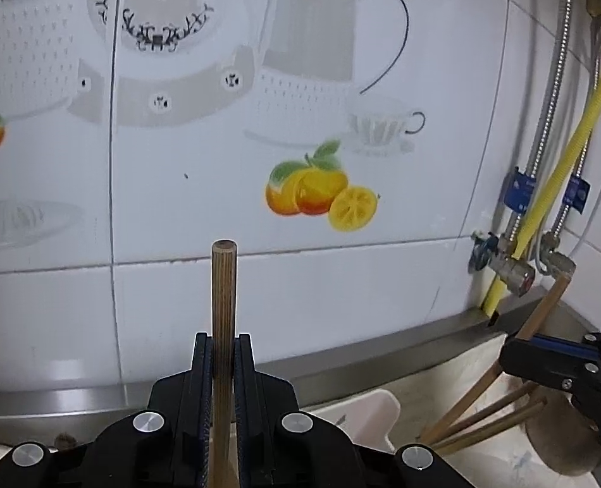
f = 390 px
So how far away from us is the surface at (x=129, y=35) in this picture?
In camera coordinates, the surface at (x=129, y=35) has a depth of 0.168 m.
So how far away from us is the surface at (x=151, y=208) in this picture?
In camera coordinates, the surface at (x=151, y=208) has a depth of 0.220 m.
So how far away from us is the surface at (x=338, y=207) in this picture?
In camera coordinates, the surface at (x=338, y=207) has a depth of 0.289 m.
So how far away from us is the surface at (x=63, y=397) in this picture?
In camera coordinates, the surface at (x=63, y=397) has a depth of 0.238 m.
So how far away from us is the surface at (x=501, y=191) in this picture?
In camera coordinates, the surface at (x=501, y=191) has a depth of 0.394 m.
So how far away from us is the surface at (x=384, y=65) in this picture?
In camera coordinates, the surface at (x=384, y=65) has a depth of 0.252 m.
